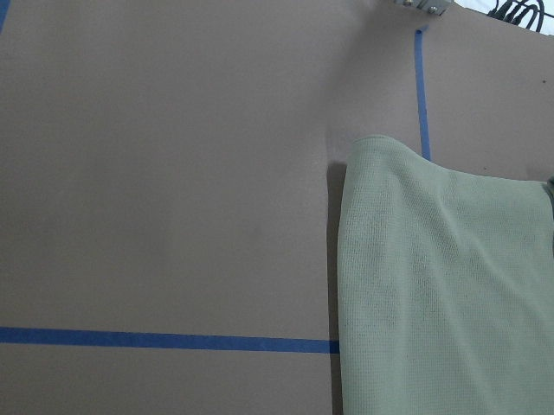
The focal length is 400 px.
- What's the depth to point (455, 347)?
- 13.9 in
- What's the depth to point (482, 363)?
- 14.0 in
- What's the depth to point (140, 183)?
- 12.4 in
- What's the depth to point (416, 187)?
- 14.9 in
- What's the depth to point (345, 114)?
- 15.5 in
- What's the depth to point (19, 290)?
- 10.7 in
